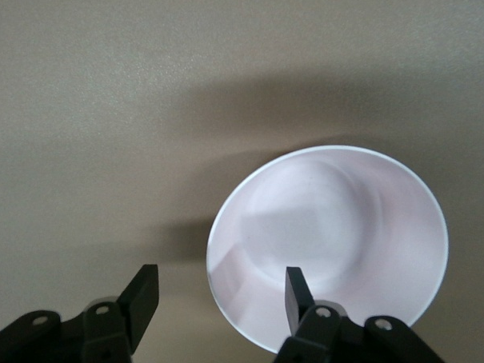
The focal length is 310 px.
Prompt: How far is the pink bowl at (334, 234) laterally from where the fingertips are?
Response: right by 0.068 meters

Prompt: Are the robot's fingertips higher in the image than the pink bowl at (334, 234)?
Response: no

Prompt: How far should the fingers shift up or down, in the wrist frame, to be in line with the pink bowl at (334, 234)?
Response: up by 0.022 meters

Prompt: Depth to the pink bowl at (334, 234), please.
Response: approximately 0.192 meters

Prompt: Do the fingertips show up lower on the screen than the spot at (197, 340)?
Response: no

